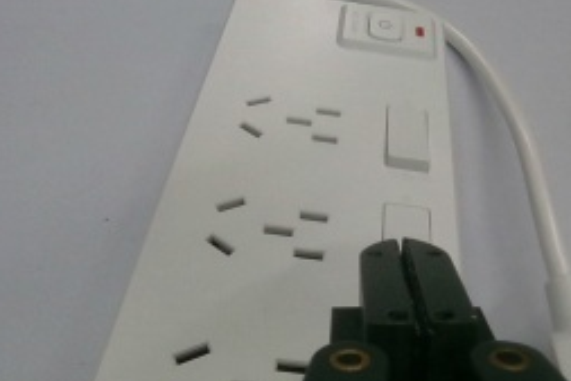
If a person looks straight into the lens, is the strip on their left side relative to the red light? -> No.
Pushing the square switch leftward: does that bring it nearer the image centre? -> Yes.
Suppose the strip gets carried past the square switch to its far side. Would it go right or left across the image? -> Right.
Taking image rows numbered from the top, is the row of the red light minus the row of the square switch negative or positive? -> Negative.
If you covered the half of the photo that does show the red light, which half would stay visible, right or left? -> Left.
